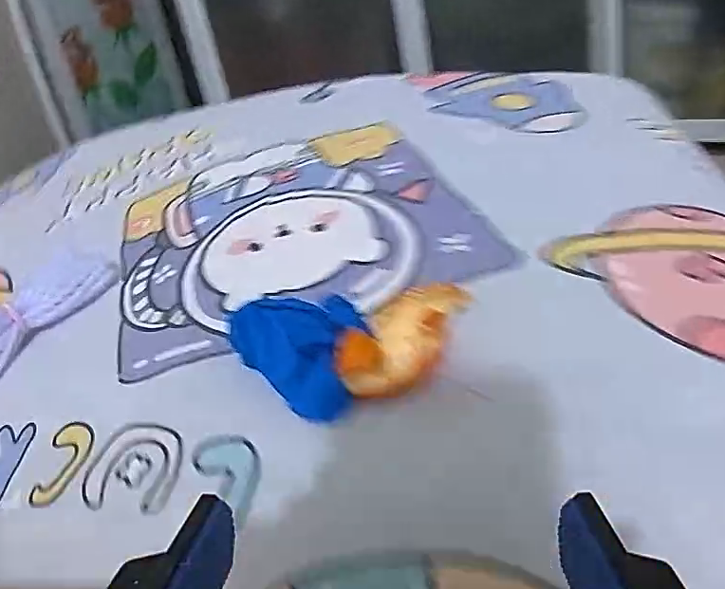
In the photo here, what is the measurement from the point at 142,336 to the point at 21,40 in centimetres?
203.9

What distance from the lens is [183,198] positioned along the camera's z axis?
48.0 cm

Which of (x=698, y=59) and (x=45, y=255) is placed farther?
(x=698, y=59)

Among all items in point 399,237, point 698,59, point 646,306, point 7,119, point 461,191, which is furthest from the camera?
point 7,119

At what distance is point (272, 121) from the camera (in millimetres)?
583

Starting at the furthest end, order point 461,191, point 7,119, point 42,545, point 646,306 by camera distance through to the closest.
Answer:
point 7,119 > point 461,191 > point 646,306 > point 42,545

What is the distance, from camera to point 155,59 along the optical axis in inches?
91.07

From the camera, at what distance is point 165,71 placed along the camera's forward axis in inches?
93.46

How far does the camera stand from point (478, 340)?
290mm

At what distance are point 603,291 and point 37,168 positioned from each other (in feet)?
2.242

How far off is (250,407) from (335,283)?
0.104 m

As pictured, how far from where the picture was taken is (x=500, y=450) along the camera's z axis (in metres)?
0.234

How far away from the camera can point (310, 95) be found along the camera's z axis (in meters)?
0.628

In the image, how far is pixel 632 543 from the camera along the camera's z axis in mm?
186

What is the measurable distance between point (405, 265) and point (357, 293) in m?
0.037

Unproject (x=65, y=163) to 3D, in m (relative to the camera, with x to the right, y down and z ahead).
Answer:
(-0.365, -0.168, 0.642)

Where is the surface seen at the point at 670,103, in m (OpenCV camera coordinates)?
(0.803, -0.527, 1.339)

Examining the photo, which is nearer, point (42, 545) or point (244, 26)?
point (42, 545)

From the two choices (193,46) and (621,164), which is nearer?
(621,164)

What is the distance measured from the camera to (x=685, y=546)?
17.9 cm

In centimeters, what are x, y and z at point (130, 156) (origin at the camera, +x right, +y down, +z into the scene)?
(-25.6, -15.5, 59.8)

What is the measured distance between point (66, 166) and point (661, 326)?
64.7 centimetres

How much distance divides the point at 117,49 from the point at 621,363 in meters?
2.429
